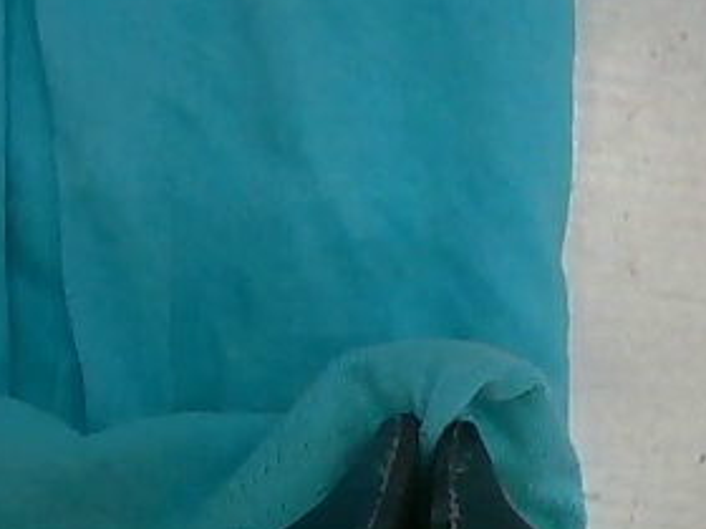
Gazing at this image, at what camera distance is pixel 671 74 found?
197 millimetres

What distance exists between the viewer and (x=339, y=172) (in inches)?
7.20

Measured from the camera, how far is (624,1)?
195 millimetres

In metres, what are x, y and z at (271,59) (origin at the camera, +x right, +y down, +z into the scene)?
(-0.014, -0.036, 0.181)

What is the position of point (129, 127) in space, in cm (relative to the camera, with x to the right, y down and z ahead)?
(-3.8, -2.4, 18.1)

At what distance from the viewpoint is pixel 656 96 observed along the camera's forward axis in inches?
7.74

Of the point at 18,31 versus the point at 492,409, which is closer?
the point at 492,409

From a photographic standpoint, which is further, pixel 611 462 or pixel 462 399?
pixel 611 462

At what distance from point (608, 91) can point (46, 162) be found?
0.350 ft

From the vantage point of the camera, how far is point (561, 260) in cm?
19.1

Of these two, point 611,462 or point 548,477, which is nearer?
point 548,477

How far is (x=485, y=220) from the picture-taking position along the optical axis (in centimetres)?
18.4

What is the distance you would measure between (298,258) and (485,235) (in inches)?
1.37

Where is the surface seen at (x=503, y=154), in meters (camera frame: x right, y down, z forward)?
(0.028, -0.020, 0.184)

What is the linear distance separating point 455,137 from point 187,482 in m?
0.078

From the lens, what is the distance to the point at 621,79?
19.6 centimetres

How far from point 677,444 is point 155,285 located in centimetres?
11.0

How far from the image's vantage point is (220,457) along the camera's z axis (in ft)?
0.556

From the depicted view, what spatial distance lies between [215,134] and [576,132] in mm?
70

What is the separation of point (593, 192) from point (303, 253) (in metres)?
0.060

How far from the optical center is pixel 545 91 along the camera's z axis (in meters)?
0.186
